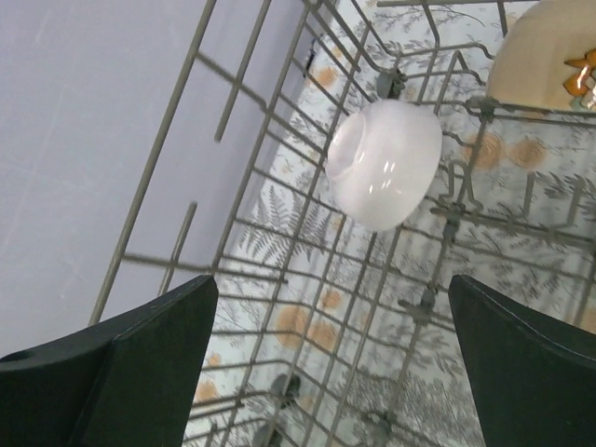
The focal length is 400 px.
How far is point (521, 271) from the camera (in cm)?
33.8
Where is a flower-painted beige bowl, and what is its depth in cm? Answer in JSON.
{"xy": [588, 51], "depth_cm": 22.2}
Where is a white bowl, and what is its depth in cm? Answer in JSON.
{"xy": [383, 163], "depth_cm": 29.3}
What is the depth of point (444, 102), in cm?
41.5
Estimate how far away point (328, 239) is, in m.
0.438
